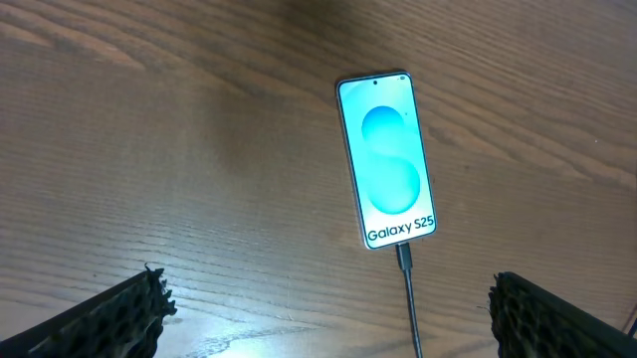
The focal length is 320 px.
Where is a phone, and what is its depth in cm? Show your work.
Pixel: (376, 98)
Edge pixels: (372, 76), (402, 241)
Apparent size = √((402 − 372)² + (241 − 76)²) = 168 px
Real size ≈ 14.5 cm
Distance from the camera = focal length × real size / apparent size = 320 × 14.5 / 168 = 27.6 cm
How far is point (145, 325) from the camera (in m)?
0.085
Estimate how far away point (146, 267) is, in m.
0.240
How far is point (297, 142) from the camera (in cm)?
26.6
